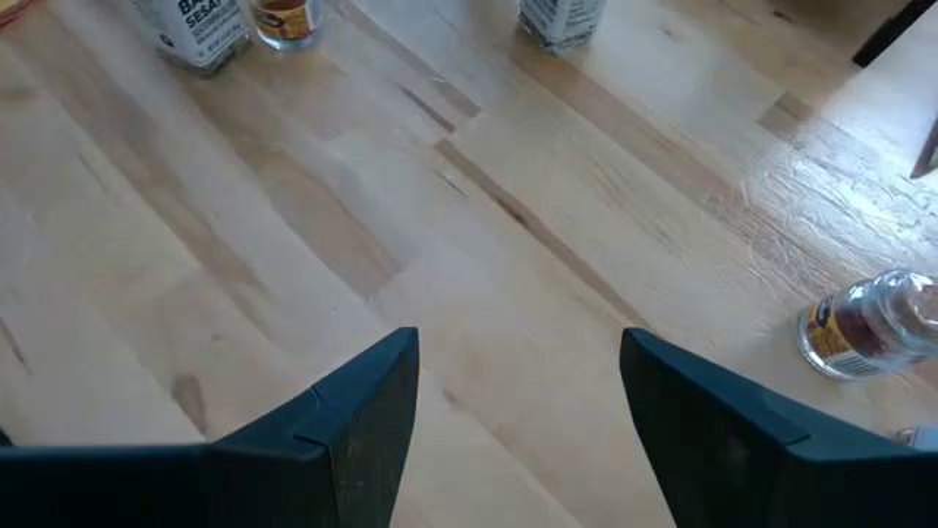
I need to know whether the tipped-over spice jar at pixel [868, 330] is less than 20 inches from the hand's fingertips.
yes
